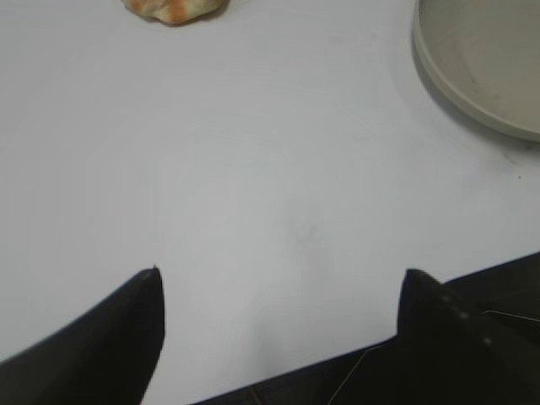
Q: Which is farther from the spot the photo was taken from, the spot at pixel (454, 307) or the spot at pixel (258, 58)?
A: the spot at pixel (258, 58)
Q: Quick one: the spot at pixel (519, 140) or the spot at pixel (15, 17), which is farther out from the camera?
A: the spot at pixel (15, 17)
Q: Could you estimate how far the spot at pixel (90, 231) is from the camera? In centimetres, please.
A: 32.5 cm
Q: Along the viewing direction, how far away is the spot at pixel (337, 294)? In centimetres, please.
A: 30.0 cm
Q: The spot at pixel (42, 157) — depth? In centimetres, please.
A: 34.7 cm
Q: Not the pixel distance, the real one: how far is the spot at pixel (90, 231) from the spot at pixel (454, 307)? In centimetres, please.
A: 29.3 cm
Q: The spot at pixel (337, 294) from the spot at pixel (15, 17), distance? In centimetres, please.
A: 38.8 cm
